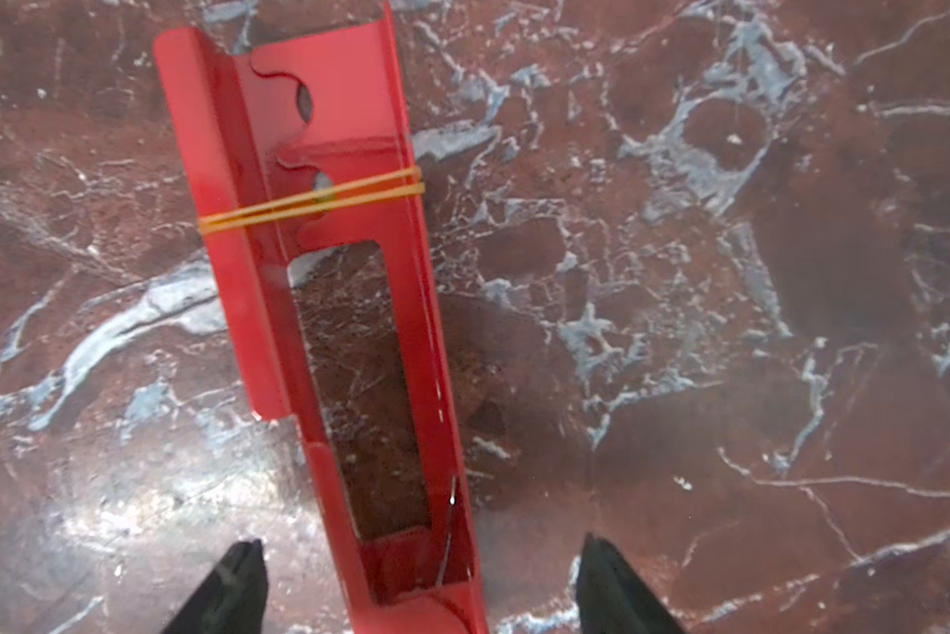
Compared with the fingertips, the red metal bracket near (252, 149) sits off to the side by 38 millimetres left.
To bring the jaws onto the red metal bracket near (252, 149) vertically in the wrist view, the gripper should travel 55 millimetres up.
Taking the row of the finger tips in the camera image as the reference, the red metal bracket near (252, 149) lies above it.
